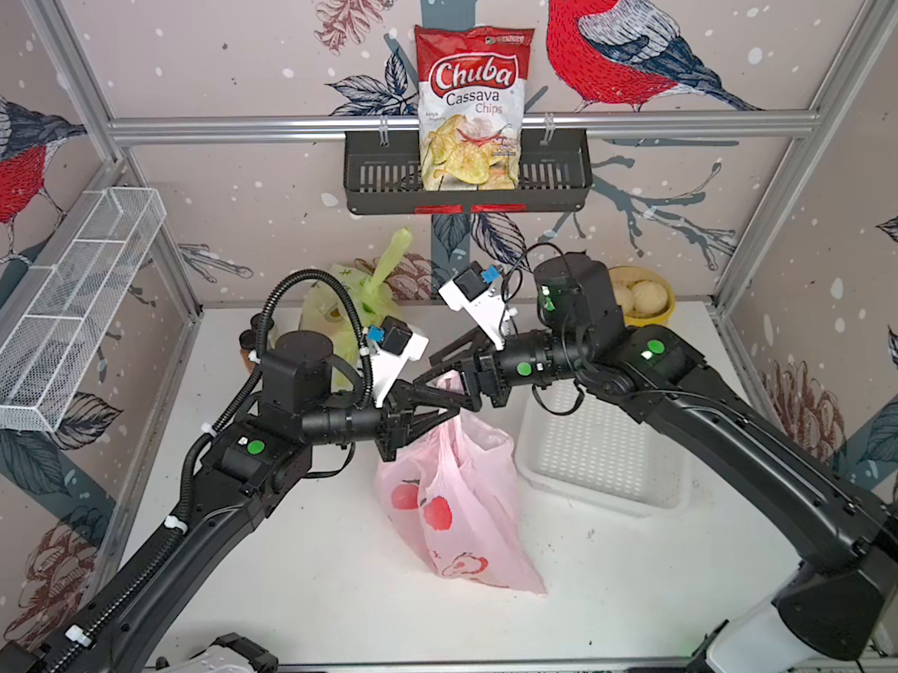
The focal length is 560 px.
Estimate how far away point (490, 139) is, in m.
0.876
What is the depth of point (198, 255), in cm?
118.8
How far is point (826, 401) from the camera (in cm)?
96.6
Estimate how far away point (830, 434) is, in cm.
95.9
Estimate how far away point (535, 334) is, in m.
0.590
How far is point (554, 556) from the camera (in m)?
0.875
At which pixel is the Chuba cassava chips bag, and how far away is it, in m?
(469, 131), 0.866 m
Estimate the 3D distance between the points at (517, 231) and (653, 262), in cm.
31.7
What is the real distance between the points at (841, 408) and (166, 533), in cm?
103.4
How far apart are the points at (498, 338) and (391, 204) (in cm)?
44.4
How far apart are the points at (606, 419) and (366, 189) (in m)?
0.600
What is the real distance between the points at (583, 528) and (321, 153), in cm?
80.0
